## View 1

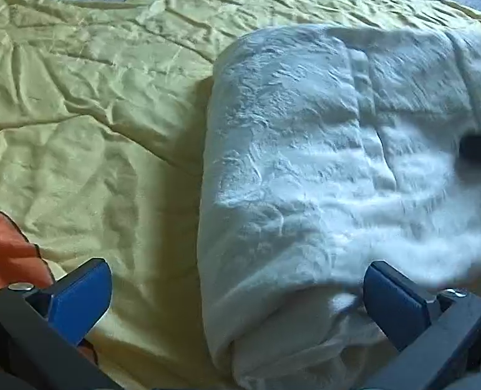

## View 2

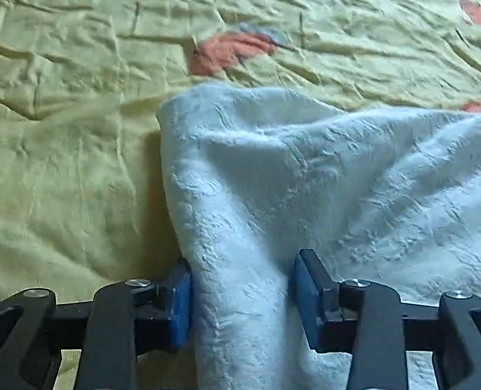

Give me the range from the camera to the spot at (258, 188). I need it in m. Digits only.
0.166
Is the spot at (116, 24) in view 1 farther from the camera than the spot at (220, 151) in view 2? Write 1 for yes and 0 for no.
1
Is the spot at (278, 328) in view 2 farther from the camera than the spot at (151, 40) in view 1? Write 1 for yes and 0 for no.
0
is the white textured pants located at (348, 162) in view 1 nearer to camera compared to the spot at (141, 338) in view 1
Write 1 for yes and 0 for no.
0
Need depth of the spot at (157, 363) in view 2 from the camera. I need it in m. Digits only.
0.126
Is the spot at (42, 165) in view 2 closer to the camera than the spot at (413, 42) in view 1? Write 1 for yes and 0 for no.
1
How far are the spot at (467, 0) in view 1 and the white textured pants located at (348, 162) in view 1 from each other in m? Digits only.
1.082
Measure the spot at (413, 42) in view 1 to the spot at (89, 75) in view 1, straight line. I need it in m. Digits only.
0.212
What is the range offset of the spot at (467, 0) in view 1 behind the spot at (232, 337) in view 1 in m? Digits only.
0.858
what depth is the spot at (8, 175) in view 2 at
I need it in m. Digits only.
0.181
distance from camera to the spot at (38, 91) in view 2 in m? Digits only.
0.232
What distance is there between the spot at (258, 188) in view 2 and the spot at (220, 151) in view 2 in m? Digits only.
0.020
